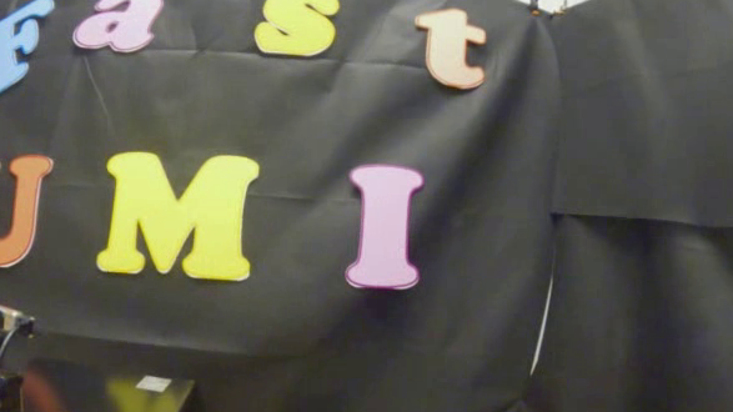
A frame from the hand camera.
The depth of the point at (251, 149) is 87.9 cm.
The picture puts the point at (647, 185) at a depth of 69.2 cm.
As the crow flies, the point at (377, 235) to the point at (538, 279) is 42.7 cm.
